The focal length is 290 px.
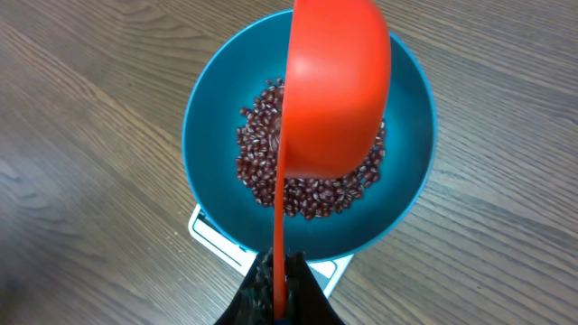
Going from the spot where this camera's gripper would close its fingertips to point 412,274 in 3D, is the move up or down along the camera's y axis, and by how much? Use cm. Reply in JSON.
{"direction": "down", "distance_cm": 6.4}

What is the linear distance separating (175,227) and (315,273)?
0.16 m

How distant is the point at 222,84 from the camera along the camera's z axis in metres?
0.23

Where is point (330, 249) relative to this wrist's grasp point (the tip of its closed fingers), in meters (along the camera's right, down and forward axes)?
(0.028, 0.021, 0.090)

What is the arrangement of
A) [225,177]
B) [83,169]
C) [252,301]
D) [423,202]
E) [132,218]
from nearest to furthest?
1. [252,301]
2. [225,177]
3. [423,202]
4. [132,218]
5. [83,169]

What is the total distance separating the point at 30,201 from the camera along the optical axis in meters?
0.38

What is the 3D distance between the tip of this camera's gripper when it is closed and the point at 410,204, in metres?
0.10

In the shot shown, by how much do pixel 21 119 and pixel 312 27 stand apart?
484 millimetres

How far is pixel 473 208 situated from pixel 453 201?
1.6 cm

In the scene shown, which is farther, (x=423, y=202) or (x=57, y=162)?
(x=57, y=162)

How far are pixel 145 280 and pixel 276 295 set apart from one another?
0.31 metres

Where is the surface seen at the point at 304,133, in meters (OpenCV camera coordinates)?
(0.006, -0.009, 0.097)

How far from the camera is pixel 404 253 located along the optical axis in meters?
0.26

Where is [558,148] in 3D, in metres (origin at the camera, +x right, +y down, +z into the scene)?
(0.220, -0.010, 0.235)

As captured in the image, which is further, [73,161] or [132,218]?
[73,161]

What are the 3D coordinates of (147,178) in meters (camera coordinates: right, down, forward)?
(-0.159, 0.019, 0.335)

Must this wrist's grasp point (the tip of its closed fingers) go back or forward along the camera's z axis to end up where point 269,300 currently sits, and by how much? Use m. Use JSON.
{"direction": "back", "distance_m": 0.030}

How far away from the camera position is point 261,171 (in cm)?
23.9

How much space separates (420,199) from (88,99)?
1.327 ft

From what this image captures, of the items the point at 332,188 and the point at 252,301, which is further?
the point at 332,188

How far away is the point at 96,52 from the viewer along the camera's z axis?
377 mm

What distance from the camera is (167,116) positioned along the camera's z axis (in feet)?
1.10

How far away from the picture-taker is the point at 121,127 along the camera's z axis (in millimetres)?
353

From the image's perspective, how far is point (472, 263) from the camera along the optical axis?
0.795ft

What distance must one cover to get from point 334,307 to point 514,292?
146mm

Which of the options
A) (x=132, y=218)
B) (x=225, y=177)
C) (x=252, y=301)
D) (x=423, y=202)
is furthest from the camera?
(x=132, y=218)

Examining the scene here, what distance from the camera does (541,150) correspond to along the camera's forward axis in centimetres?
23.8
